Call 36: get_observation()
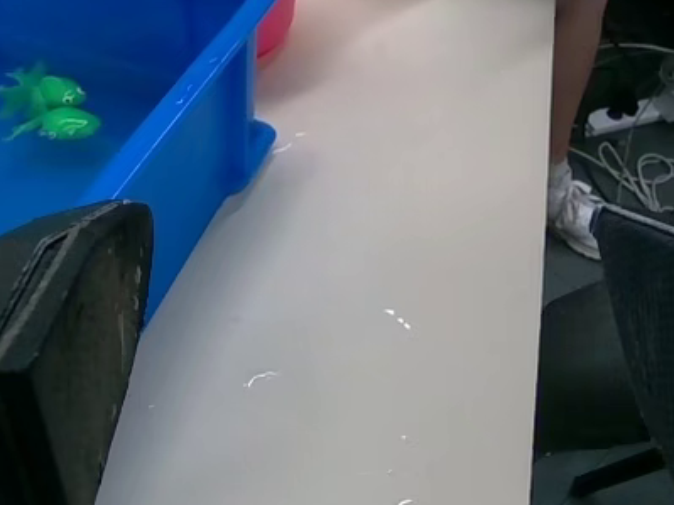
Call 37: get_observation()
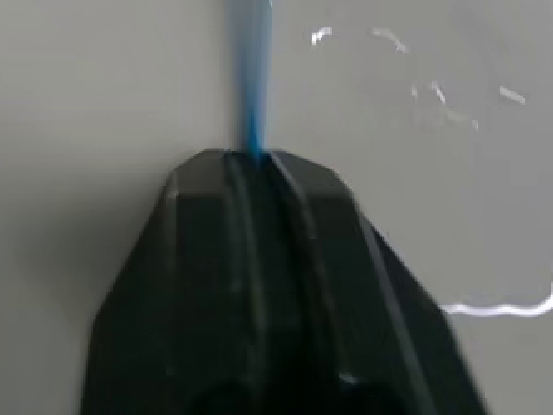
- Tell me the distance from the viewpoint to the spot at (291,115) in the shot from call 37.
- 10.0 cm
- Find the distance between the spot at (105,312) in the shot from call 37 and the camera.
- 6.3 cm
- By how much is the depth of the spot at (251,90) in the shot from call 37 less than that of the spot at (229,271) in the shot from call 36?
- 16.5 cm
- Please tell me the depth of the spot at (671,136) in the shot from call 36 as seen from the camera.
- 127.7 cm
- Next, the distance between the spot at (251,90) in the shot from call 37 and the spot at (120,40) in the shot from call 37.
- 2.0 cm
